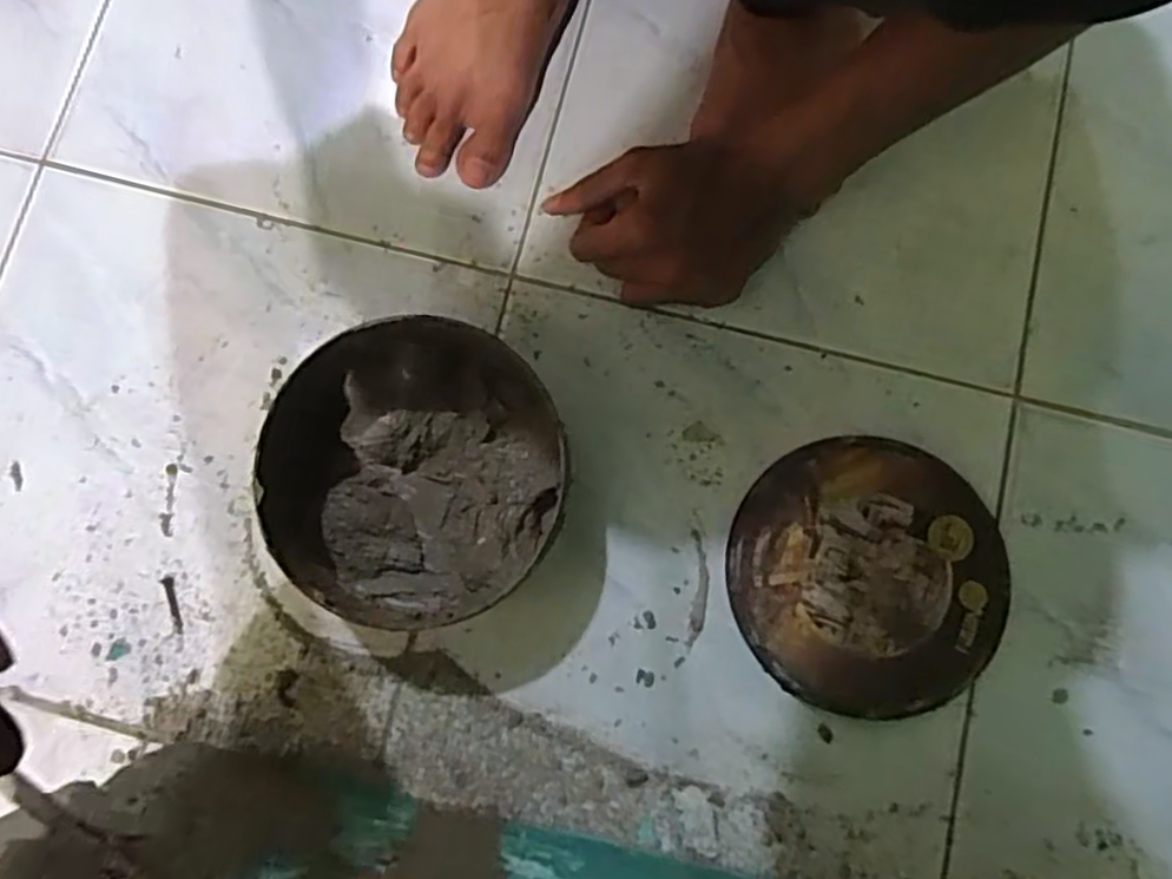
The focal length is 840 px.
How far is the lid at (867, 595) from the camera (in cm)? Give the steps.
Edges: (724, 578), (1011, 578)
Actual size ≈ 15.8 cm
Size in pixels = 1011 − 724 = 287 px
Depth = focal length × actual size / size in pixels = 840 × 15.8 / 287 = 46.2 cm
